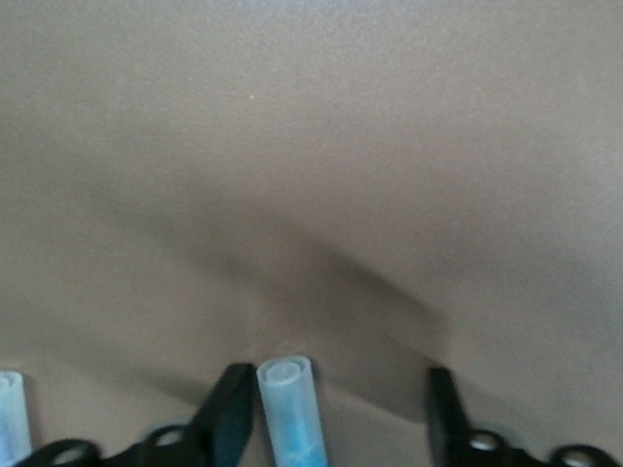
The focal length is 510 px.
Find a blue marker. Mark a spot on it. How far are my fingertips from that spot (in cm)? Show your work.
Where the fingertips would meet: pixel (341, 395), depth: about 16.4 cm
Blue marker: pixel (297, 445), depth: about 15.0 cm
Ahead = object depth - fingertip depth = 15.0 - 16.4 = -1.4 cm
Right of the fingertips: about -1.2 cm
Down from the fingertips: about 1.0 cm
Straight-line distance = sqrt(ahead^2 + right^2 + down^2) = sqrt((-1.4)^2 + (-1.2)^2 + 1.0^2) = 2.1 cm
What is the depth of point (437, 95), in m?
0.132
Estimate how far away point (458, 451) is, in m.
0.111
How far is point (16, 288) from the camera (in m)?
0.147
